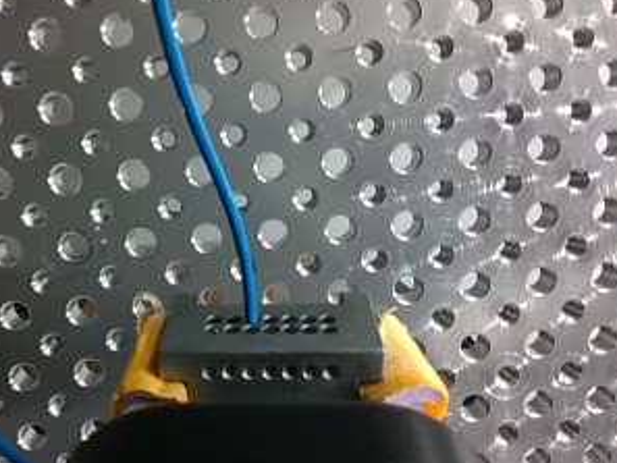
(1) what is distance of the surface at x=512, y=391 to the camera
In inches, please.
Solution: Approximately 8.0 in
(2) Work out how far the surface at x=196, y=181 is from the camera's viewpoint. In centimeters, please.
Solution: Approximately 18.4 cm
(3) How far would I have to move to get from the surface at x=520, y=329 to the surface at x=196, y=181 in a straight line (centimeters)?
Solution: Approximately 11.0 cm
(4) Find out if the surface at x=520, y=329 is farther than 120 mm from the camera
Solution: Yes
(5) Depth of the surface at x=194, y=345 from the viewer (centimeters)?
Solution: Approximately 11.1 cm
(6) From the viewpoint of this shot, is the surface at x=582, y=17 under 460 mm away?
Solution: Yes
